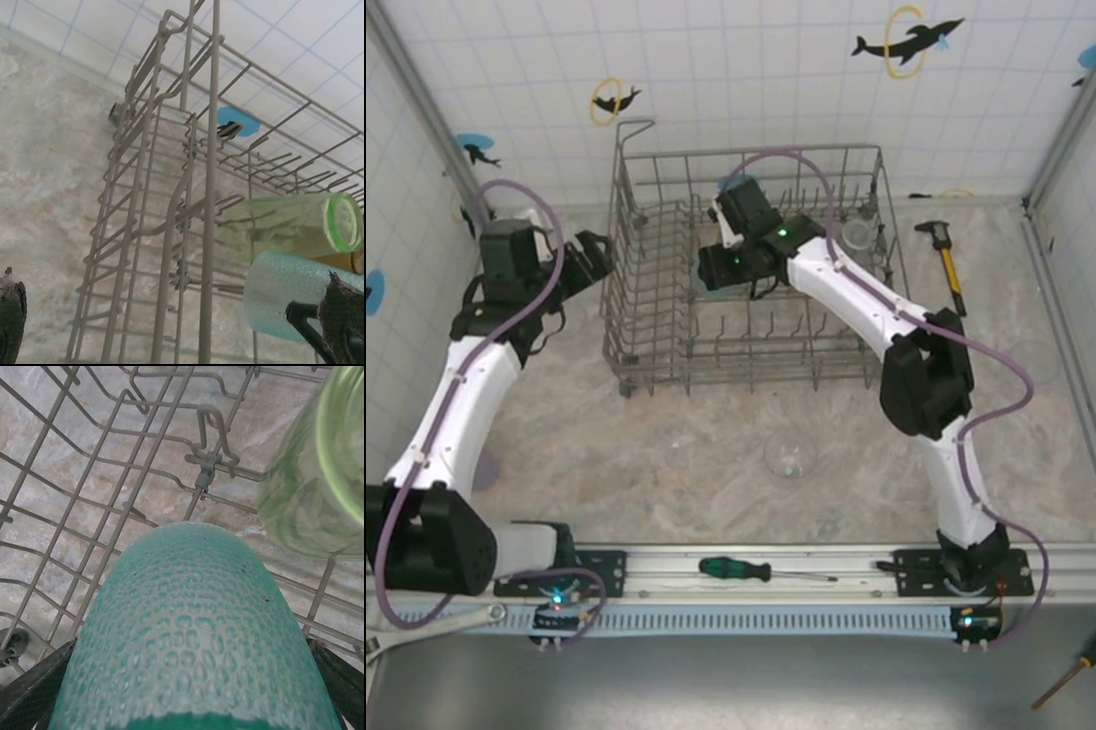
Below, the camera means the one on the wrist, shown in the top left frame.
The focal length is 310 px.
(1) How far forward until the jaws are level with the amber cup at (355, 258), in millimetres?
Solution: 242 millimetres or so.
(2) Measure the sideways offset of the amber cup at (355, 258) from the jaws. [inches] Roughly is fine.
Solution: That's 9 inches right.
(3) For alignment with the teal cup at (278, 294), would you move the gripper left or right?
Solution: Easy: right.
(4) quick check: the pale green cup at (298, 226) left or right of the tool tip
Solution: Should be right.
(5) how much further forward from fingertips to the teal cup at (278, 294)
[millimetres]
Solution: About 133 millimetres, forward only.
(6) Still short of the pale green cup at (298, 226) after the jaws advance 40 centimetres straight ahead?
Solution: no
